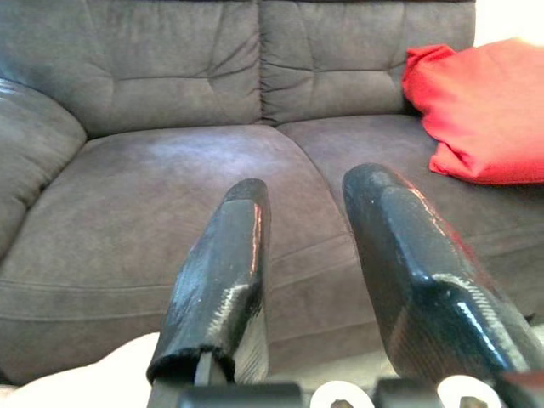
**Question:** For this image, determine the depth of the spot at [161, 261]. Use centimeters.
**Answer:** about 44.0 cm

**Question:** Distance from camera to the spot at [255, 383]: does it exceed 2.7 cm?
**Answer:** yep

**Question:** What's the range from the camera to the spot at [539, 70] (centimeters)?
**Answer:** about 69.8 cm

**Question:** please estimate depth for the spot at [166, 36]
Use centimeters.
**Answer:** about 78.8 cm

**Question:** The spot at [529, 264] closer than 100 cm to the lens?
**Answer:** yep

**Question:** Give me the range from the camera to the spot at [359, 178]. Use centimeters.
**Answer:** about 8.6 cm

